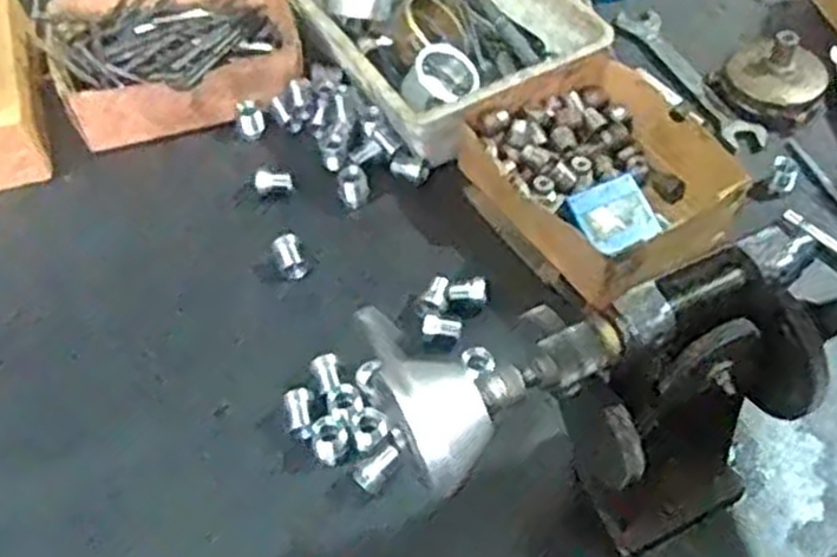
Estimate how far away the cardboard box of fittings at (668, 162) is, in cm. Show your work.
Endpoints: (508, 87), (687, 266)
Real span ≈ 17.2 cm
Span in the image = √((687 - 508)² + (266 - 87)²) = 253 px
Focal length ≈ 890 px
Depth = focal length × real span / span in the image = 890 × 17.2 / 253 = 60.5 cm
